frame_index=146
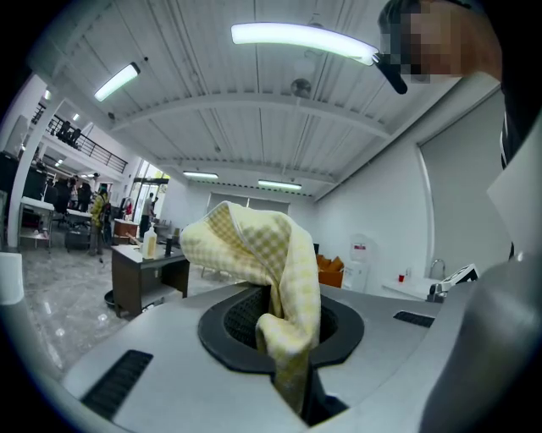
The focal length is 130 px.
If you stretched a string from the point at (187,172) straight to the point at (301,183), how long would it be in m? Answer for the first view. 3.41m.
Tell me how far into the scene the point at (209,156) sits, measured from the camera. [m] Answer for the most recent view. 2.95m.
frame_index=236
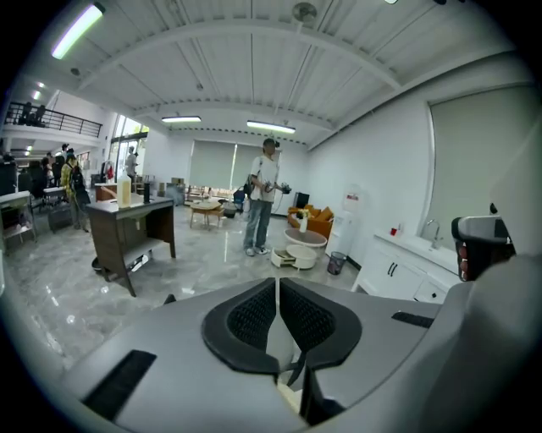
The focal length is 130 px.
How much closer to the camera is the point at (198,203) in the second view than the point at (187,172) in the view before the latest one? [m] 0.84m.
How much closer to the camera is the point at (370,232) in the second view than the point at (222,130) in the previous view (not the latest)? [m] 0.36m.
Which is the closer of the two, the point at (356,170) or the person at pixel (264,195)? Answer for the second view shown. The person at pixel (264,195).
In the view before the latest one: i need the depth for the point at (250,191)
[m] 4.06m.
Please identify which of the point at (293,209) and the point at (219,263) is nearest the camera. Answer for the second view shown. The point at (219,263).
